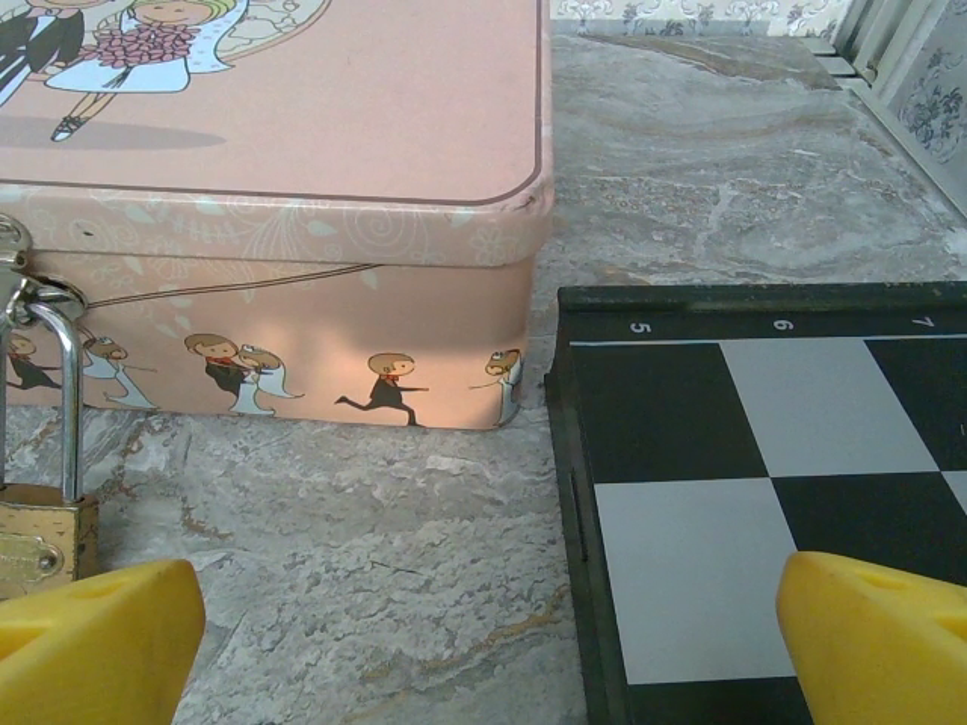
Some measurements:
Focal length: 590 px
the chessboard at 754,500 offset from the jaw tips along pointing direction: 3.3 cm
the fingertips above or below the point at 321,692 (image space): Above
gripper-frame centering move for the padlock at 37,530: Left by 10.9 cm, down by 2.5 cm
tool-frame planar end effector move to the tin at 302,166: Left by 4.0 cm, up by 5.6 cm
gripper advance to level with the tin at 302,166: 6.1 cm
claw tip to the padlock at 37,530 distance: 12.0 cm
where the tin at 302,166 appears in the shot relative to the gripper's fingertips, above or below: Above
